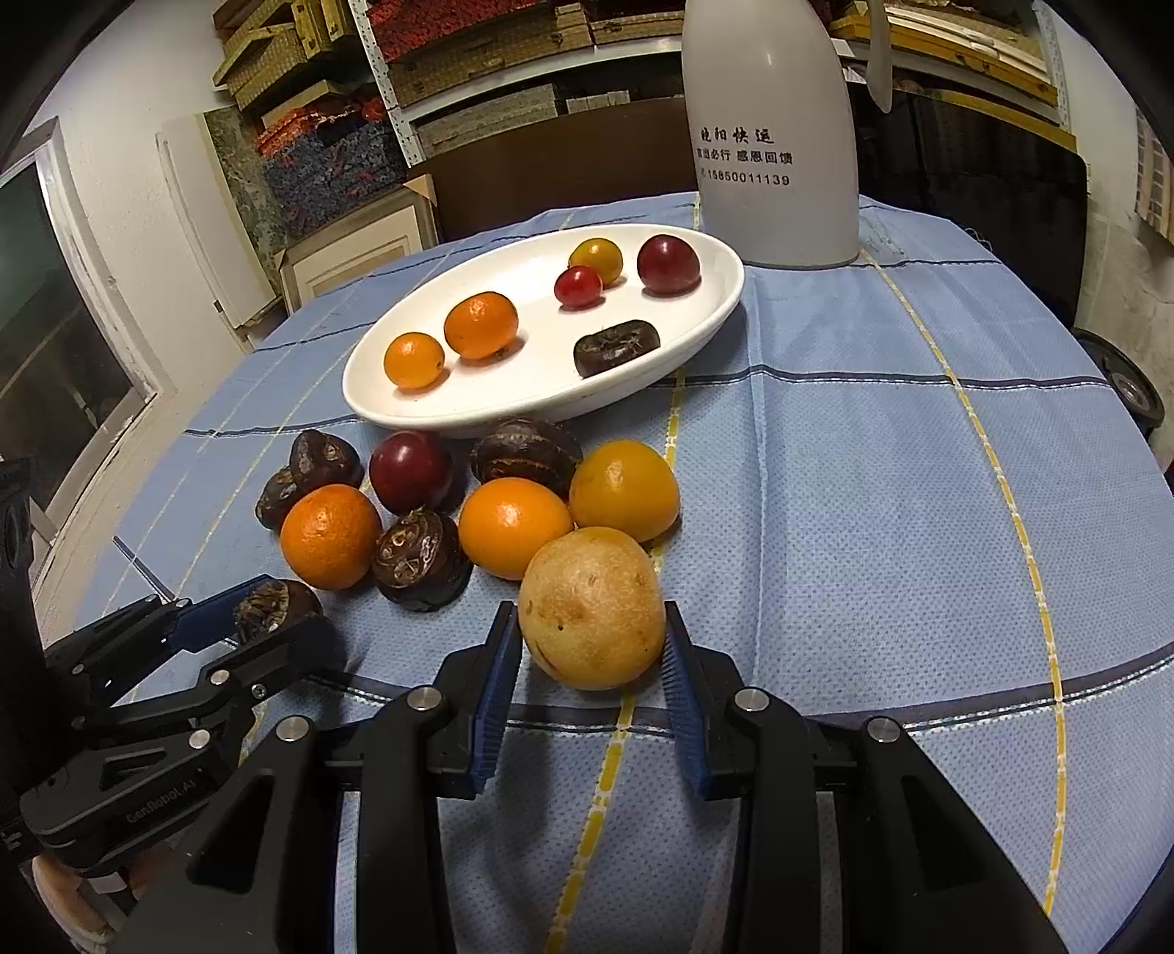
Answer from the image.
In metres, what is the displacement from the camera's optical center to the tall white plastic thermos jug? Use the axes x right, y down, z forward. (0.123, -0.246, 0.221)
